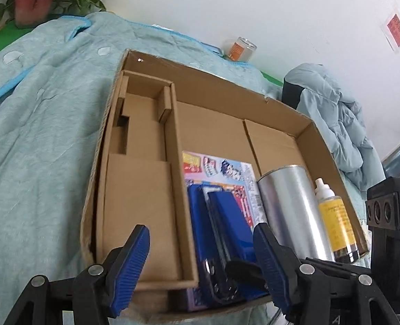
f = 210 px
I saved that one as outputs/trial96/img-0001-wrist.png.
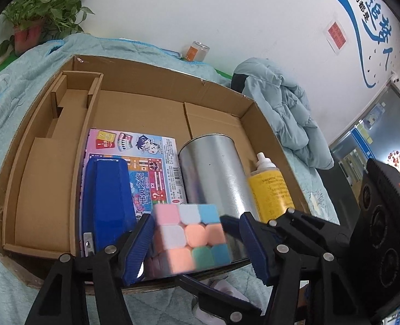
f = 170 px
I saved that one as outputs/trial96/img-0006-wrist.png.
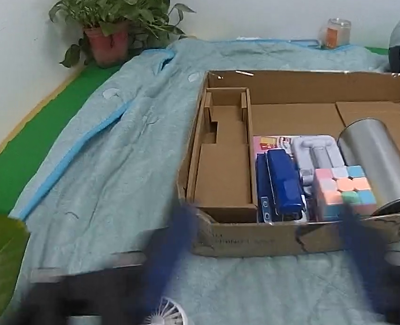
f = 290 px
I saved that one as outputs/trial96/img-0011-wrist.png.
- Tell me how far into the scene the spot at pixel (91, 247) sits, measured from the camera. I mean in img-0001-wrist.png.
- 15.4cm
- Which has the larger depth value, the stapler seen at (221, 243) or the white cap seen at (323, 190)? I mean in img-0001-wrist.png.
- The white cap
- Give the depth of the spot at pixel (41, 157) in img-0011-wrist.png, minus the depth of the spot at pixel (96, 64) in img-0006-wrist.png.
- 40.1cm
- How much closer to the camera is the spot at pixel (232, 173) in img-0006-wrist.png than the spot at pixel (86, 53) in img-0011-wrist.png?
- 85.2cm
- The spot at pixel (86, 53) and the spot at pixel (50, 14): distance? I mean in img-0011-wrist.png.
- 26.3cm
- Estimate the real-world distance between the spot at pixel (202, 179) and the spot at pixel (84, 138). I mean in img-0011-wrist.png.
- 29.0cm
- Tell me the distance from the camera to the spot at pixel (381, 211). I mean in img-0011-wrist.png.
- 31.4cm
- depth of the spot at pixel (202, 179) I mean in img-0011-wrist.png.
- 43.2cm
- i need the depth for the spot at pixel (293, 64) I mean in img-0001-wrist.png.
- 101.4cm
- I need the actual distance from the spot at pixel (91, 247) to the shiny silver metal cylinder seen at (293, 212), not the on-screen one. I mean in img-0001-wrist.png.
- 26.3cm
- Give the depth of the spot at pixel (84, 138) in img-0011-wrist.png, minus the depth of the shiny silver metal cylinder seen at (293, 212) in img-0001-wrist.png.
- 28.8cm
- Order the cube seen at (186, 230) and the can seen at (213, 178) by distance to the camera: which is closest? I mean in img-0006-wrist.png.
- The cube
